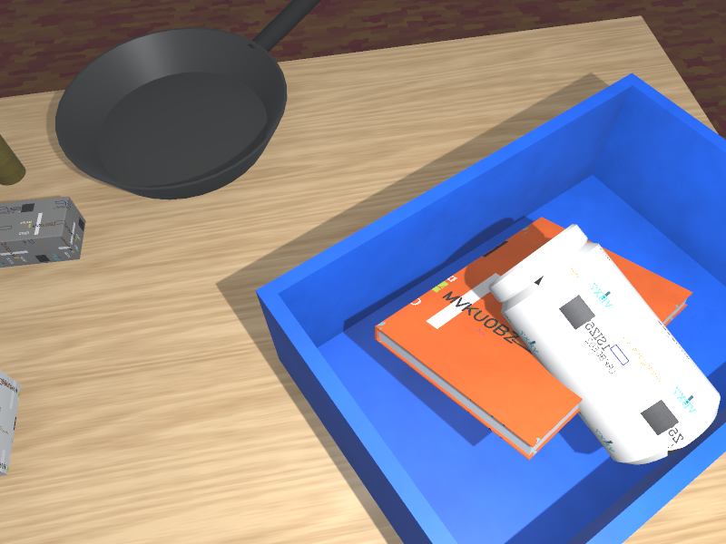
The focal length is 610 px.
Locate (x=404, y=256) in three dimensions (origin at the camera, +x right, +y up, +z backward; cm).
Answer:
(3.4, 1.3, -50.3)

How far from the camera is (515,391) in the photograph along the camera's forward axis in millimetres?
385

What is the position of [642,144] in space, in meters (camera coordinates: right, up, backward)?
(0.253, 0.115, -0.552)

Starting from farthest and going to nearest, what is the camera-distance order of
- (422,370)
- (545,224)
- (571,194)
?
(571,194) > (545,224) > (422,370)

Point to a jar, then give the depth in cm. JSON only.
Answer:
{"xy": [606, 349], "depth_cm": 36.3}

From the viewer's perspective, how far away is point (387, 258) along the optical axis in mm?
489

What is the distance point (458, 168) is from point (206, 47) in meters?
0.327

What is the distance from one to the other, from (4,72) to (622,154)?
207.7 cm

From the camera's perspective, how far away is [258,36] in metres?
0.688

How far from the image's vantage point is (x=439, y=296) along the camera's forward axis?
0.454 m

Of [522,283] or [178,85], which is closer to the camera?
[522,283]

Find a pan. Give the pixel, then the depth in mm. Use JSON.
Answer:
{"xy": [177, 108], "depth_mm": 690}

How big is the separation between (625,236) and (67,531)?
54.3cm

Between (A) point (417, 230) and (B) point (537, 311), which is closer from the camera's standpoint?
(B) point (537, 311)

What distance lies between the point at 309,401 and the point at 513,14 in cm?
196.6

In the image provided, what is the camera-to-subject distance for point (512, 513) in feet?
1.500

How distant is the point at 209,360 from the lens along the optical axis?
0.531 m

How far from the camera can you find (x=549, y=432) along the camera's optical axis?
1.211 ft

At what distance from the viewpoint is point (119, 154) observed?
65.5cm
